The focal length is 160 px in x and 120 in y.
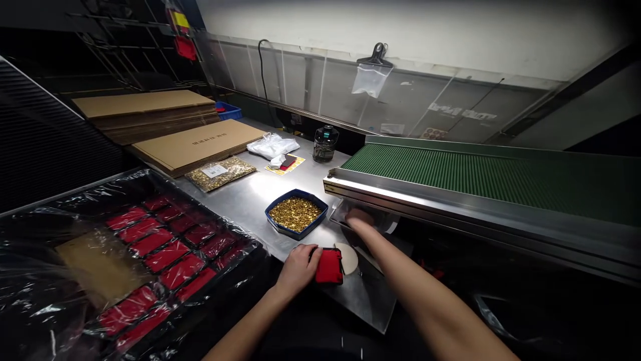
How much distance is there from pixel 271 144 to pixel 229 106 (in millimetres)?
687

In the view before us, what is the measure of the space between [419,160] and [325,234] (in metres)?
0.48

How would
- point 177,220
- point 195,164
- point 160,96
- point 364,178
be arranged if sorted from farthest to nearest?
point 160,96
point 195,164
point 177,220
point 364,178

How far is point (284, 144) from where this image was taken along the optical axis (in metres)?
0.81

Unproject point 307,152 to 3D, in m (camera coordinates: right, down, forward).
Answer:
(-0.054, -0.198, 0.841)

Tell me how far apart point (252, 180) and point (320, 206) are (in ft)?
1.11

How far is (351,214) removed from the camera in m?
0.47

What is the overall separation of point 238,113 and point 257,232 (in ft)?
3.58

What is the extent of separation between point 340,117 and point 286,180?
18.28 inches

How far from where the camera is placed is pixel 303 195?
545 mm

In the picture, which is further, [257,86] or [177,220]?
[257,86]

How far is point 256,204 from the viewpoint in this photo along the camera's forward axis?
1.835 ft

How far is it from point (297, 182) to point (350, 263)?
0.42 meters

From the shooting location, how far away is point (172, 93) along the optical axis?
2.855 ft

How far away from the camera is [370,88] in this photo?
56.1cm

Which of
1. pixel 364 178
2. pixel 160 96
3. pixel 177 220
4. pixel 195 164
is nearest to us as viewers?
pixel 364 178

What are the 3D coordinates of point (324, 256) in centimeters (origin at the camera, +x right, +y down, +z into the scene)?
(1.8, 26.5, 40.9)

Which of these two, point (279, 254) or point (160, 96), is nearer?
point (279, 254)

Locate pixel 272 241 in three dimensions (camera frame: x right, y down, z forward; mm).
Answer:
(-140, 250, 477)

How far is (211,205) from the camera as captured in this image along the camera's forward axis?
1.813 ft

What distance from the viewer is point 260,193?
1.979 ft

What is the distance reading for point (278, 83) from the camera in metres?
0.79

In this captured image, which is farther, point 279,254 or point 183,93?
point 183,93
